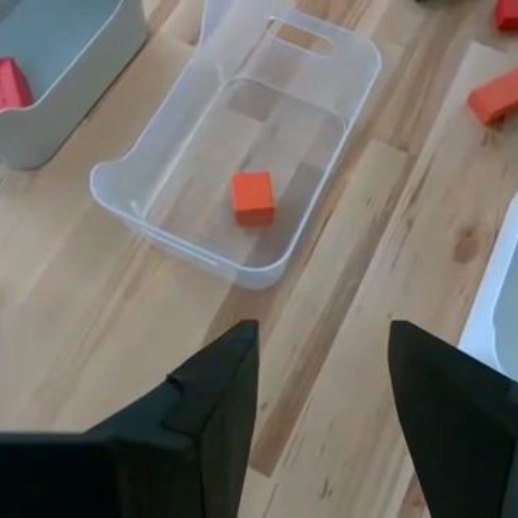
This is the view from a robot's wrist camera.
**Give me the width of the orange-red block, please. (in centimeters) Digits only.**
3.1

